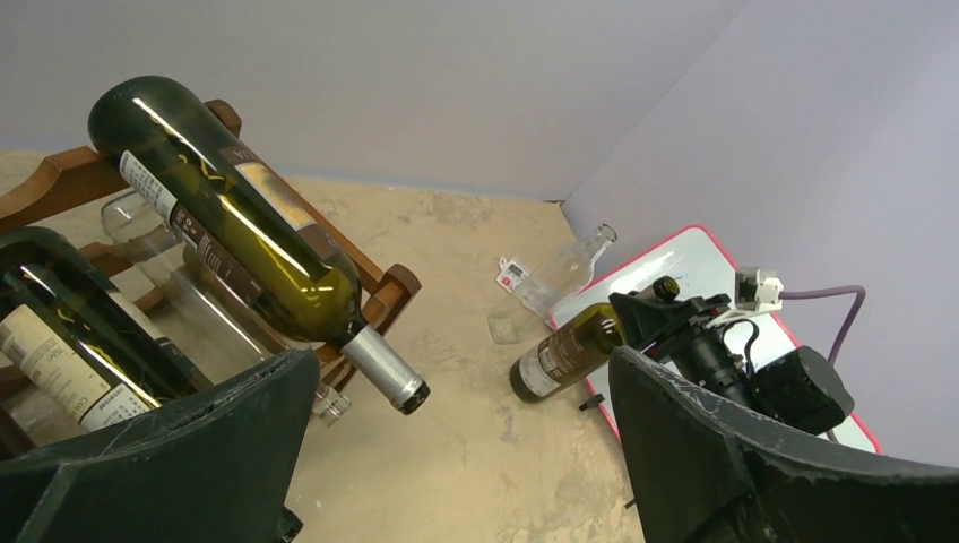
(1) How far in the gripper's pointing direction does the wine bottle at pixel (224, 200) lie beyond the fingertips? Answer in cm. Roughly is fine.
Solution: around 17 cm
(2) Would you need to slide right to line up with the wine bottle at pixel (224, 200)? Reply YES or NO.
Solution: NO
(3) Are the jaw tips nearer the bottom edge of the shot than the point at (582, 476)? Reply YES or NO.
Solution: NO
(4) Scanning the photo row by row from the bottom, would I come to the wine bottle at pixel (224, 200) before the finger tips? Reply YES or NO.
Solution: NO
